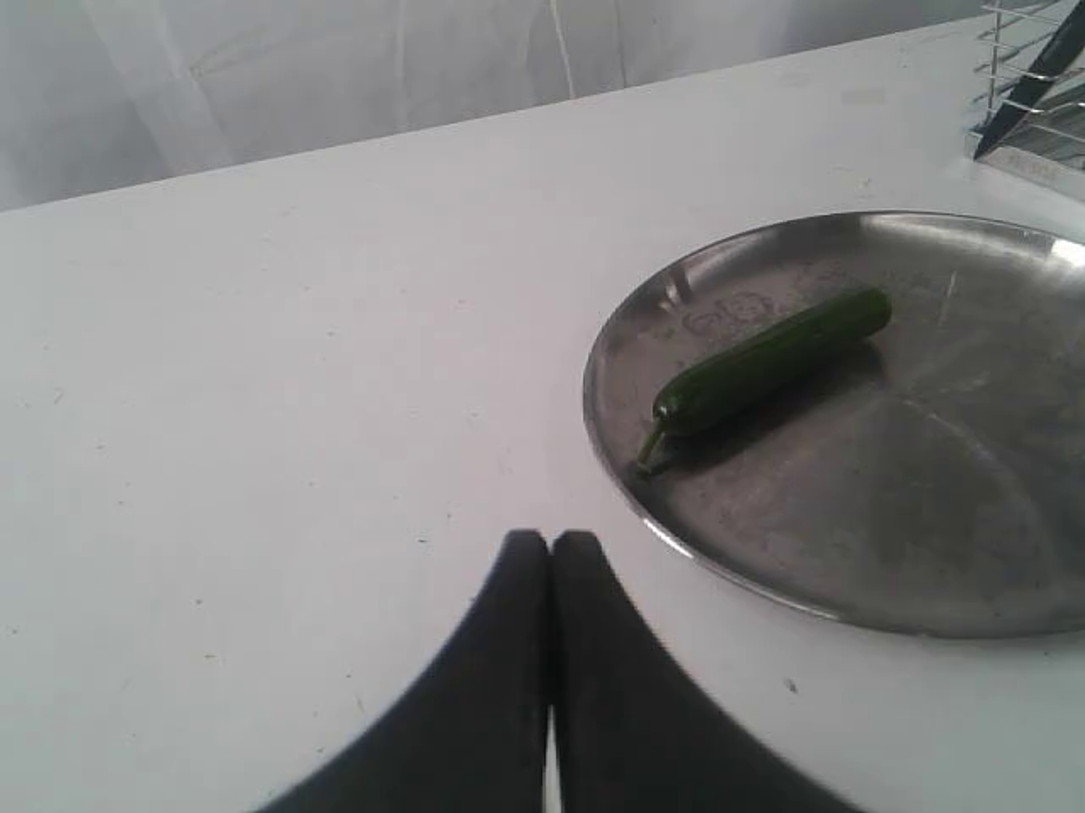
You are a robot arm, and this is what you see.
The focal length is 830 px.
> I'd like to know the width of the vegetable.
0.8 inches
> How distant is the plate @ (882, 527) from the vegetable @ (767, 359)?
2.9 inches
> Which object has the greater depth, the plate or the vegetable?
the vegetable
